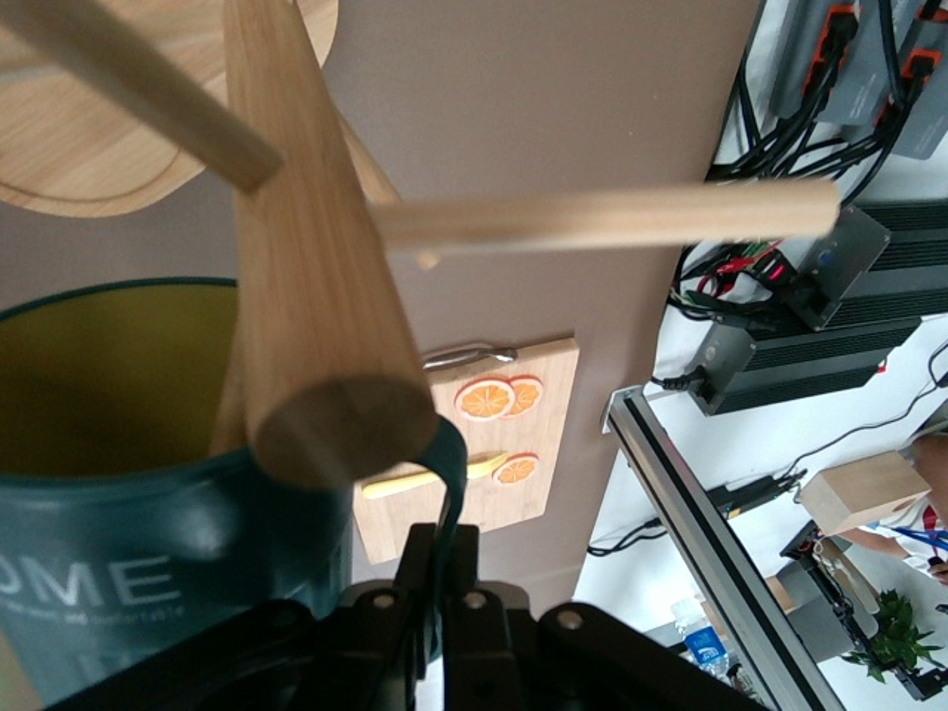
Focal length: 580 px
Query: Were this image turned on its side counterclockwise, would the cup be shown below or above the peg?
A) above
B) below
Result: B
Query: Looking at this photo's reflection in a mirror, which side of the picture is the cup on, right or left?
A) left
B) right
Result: B
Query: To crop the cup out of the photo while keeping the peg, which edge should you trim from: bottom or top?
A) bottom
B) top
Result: A
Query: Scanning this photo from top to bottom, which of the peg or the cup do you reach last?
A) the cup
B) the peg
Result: A
